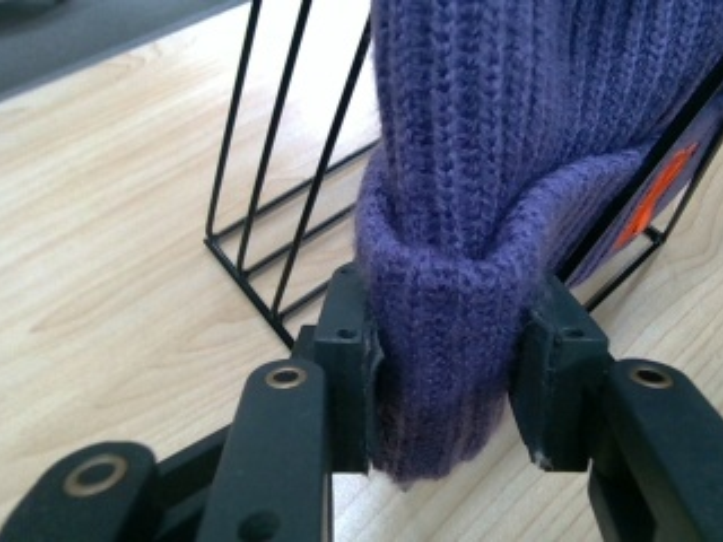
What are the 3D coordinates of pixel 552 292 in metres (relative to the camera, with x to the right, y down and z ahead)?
(0.035, 0.004, 0.088)

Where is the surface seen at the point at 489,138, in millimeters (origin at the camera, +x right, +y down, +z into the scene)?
(20, -20, 74)

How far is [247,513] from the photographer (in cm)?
5.0

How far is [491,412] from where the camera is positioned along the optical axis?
0.090 m

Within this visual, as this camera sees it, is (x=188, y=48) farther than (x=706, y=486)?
Yes

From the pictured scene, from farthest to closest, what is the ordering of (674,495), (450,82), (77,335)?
1. (77,335)
2. (450,82)
3. (674,495)

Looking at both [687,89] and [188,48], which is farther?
[188,48]

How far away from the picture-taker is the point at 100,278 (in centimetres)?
25.6

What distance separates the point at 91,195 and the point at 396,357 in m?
0.266

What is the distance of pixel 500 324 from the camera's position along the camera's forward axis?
0.256 ft

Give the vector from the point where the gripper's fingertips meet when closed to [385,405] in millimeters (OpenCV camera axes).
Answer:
(-12, 17, -23)

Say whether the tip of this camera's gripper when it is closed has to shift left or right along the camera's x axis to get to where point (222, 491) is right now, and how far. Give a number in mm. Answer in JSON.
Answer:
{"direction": "left", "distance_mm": 31}

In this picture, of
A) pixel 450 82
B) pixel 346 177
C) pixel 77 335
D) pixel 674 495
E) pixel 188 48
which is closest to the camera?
pixel 674 495

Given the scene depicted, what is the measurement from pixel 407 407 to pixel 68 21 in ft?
5.629

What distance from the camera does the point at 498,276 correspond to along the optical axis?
74 millimetres

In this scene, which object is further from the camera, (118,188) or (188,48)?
(188,48)

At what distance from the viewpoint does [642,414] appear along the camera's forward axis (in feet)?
0.198

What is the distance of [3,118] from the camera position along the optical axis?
0.326 m

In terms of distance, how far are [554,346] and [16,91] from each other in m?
1.532

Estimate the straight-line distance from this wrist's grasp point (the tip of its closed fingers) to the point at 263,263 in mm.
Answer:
157

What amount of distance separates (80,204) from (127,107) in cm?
8.4

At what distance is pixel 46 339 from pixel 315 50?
0.255 m

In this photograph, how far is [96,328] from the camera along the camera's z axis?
24.1cm

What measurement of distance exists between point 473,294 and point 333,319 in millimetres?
24

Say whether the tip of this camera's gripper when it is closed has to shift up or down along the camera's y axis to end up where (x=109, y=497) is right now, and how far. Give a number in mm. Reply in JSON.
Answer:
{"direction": "down", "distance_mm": 17}

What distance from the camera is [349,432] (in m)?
0.078

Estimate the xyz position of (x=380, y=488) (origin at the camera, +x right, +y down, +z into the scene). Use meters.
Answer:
(0.008, 0.088, 0.197)
